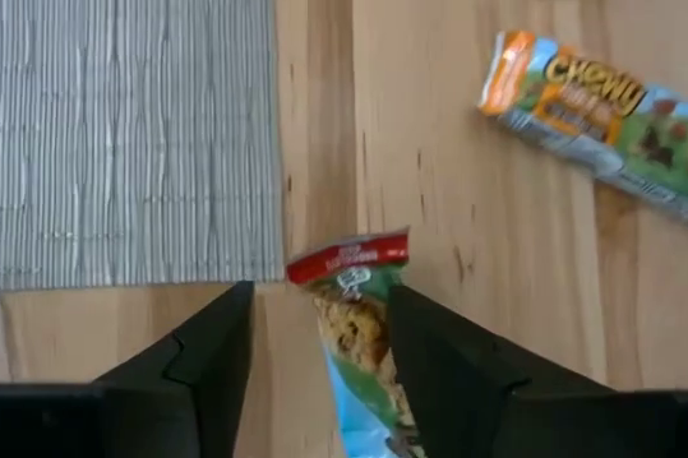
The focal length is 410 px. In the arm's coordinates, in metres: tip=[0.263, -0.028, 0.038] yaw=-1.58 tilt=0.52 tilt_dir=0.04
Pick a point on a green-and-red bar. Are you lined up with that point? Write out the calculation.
Green-and-red bar: pixel (358, 318)
Going straight down, the gripper lands at: (323, 305)
Error right in the picture ≈ 0.011 m
Error up in the picture ≈ -0.004 m
Picture right, in the arm's axes = (cos(yaw), sin(yaw)) = (cos(-1.58), sin(-1.58)) = (-0.009, -1.000)
Picture up, in the arm's axes = (-sin(yaw), cos(yaw)) = (1.000, -0.009)
Move = error right * picture right + error up * picture up = 0.011 * (-0.009, -1.000) + (-0.004) * (1.000, -0.009) = (-0.004, -0.011) m
New position = tip + move = (0.263, -0.028) + (-0.004, -0.011) = (0.259, -0.039) m
Distance to move = sqrt((-0.004)^2 + (-0.011)^2) = 0.012 m
Lined up (within 0.02 m)? 0.012 < 0.02, so yes
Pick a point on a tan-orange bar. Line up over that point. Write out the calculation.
Tan-orange bar: pixel (587, 109)
Going straight down, the gripper lands at: (323, 305)
Error right in the picture ≈ 0.091 m
Error up in the picture ≈ 0.066 m
Picture right, in the arm's axes = (cos(yaw), sin(yaw)) = (cos(-1.58), sin(-1.58)) = (-0.009, -1.000)
Picture up, in the arm's axes = (-sin(yaw), cos(yaw)) = (1.000, -0.009)
Move = error right * picture right + error up * picture up = 0.091 * (-0.009, -1.000) + 0.066 * (1.000, -0.009) = (0.065, -0.092) m
New position = tip + move = (0.263, -0.028) + (0.065, -0.092) = (0.328, -0.120) m
Distance to move = sqrt(0.065^2 + (-0.092)^2) = 0.113 m
Lined up before the move (within 0.02 m)? 0.113 >= 0.02, so no
